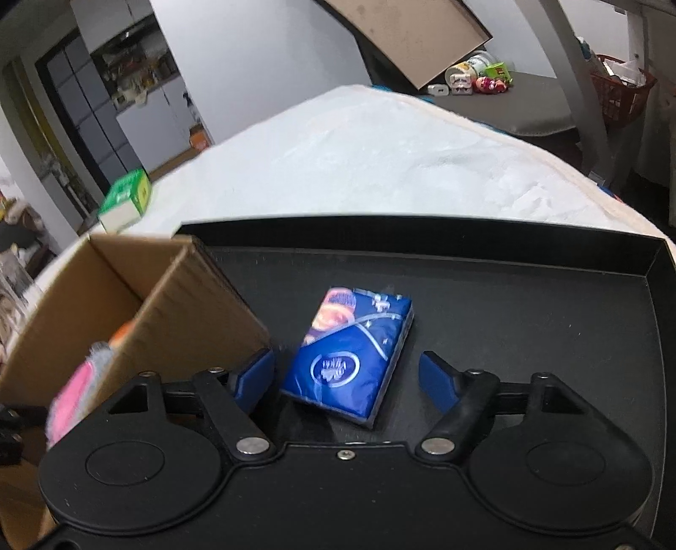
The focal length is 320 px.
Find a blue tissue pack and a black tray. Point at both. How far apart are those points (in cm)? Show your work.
Blue tissue pack: at (341, 369), depth: about 13.8 cm
Black tray: at (515, 300), depth: about 15.5 cm
Offset in the image plane: about 9.9 cm
Depth offset = 15.5 - 13.8 = 1.7 cm
Total distance = sqrt(offset in the image plane^2 + depth offset^2) = sqrt(9.9^2 + 1.7^2) = 10.0 cm
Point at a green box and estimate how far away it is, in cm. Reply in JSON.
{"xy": [125, 205], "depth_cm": 45.3}
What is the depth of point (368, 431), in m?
0.134
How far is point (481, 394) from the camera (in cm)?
8.1
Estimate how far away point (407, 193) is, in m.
0.248
